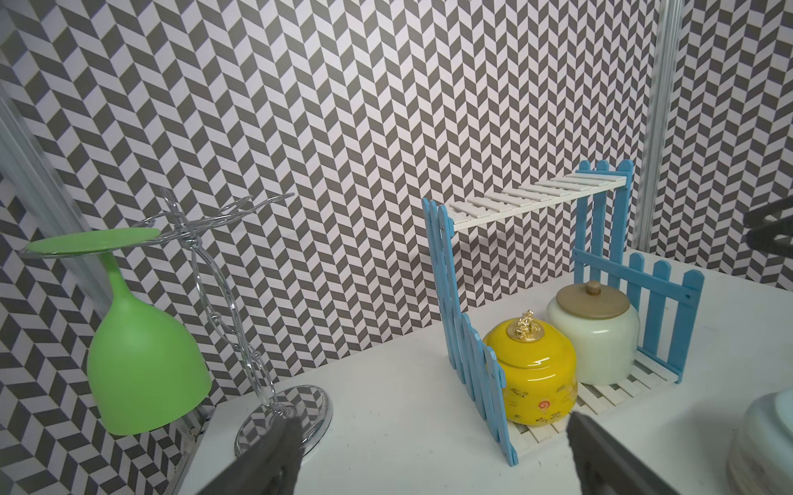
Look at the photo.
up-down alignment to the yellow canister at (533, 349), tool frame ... down by 16.6 centimetres
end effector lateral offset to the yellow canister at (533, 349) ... right by 14.6 centimetres
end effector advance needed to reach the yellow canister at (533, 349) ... 21.5 centimetres
